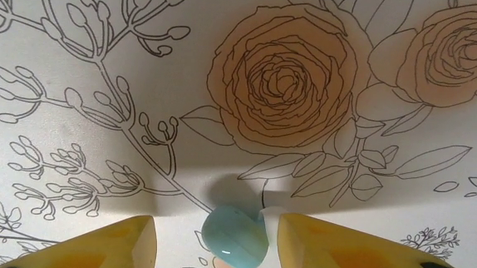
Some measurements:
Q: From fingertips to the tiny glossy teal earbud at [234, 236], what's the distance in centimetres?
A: approximately 0.8 cm
